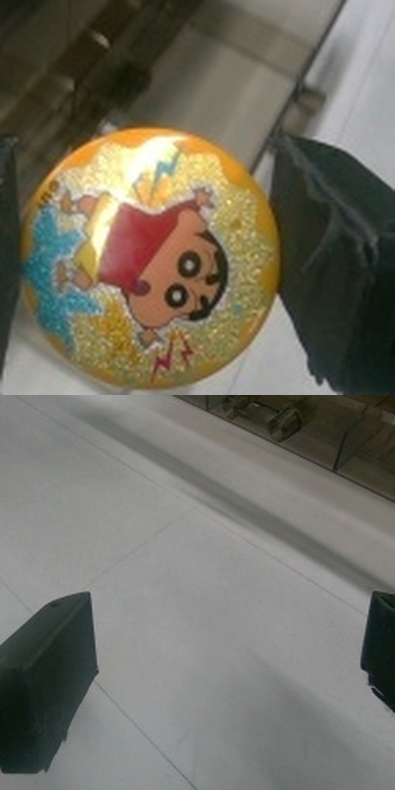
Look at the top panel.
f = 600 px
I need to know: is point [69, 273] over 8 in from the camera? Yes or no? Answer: No.
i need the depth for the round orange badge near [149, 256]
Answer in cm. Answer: 9.0
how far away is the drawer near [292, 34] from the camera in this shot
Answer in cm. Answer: 33.1
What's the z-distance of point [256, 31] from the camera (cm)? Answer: 32.5
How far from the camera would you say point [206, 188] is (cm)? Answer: 9.3
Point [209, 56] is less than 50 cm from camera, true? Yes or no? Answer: Yes.
